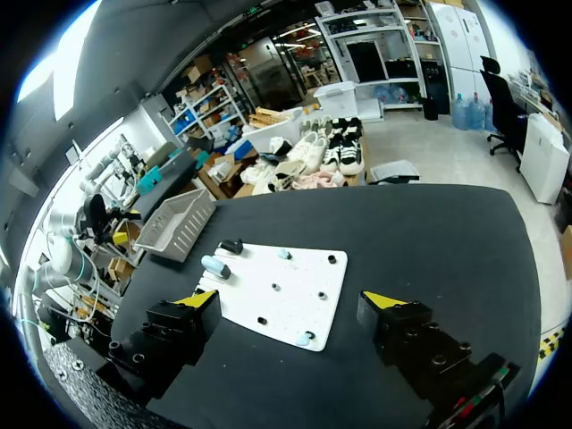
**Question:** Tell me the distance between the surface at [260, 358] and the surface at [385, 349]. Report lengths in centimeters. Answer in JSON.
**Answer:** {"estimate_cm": 23.9}

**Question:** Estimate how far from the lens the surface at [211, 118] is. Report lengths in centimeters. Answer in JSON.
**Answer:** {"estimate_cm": 325.7}

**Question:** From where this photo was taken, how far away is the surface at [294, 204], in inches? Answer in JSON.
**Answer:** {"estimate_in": 17.1}

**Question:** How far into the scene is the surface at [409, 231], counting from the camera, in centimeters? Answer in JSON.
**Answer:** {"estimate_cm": 27.0}

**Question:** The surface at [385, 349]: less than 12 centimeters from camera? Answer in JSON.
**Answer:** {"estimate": true}

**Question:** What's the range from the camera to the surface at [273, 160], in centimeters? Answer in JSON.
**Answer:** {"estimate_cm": 103.4}

